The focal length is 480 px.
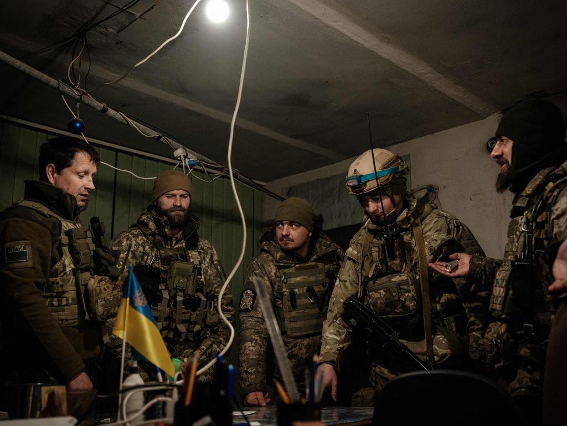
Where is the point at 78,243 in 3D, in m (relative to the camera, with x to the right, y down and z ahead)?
(-1.22, 0.18, 2.86)

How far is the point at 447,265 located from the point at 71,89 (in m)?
2.86

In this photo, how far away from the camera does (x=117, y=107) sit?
4184 millimetres

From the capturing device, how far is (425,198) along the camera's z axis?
15.4ft

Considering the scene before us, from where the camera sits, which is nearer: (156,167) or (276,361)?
(276,361)

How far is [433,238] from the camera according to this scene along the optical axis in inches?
130

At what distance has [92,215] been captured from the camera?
464 cm

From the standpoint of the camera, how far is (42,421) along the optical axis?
120cm

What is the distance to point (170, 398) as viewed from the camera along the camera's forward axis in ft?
4.04

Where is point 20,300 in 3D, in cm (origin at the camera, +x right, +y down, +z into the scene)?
(-136, 45, 248)

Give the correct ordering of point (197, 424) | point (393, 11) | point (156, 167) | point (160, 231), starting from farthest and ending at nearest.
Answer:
point (156, 167)
point (160, 231)
point (393, 11)
point (197, 424)

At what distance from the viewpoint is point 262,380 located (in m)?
3.79

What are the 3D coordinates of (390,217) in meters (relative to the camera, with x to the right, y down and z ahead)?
(0.77, 0.03, 3.47)

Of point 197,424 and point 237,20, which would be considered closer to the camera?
point 197,424

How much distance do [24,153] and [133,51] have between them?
1.78 metres

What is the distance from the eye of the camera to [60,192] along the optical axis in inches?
113

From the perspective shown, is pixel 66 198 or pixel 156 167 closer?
pixel 66 198

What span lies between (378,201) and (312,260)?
1045mm

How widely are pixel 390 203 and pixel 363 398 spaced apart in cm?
137

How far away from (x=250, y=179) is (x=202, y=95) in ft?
5.32

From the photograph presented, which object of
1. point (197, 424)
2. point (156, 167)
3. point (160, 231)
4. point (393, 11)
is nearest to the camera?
point (197, 424)

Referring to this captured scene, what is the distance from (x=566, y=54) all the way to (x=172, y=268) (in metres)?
3.32

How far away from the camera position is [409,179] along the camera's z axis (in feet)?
16.1
